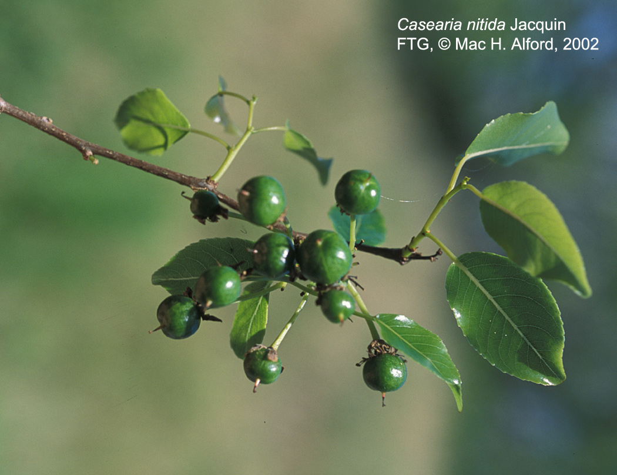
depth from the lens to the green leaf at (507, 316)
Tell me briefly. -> Somewhere near 10.4 centimeters.
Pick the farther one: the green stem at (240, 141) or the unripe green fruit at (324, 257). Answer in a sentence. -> The green stem is the more distant one.
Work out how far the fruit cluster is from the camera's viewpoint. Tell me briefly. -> About 8.9 centimeters from the camera.
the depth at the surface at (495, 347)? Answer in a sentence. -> I'd estimate 10.5 centimeters.
